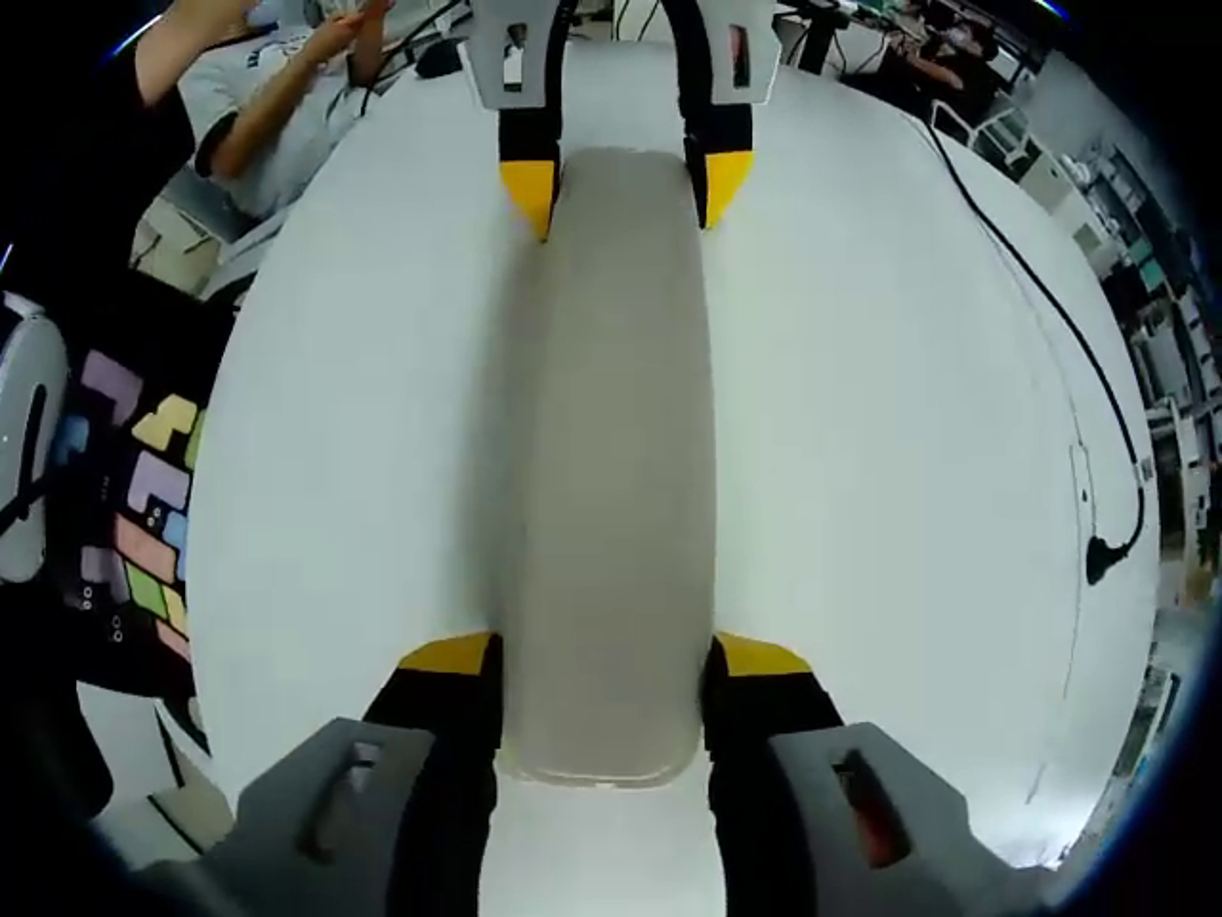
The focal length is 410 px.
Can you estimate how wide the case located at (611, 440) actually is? 5.0 centimetres
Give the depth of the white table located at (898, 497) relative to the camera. 13.2 centimetres
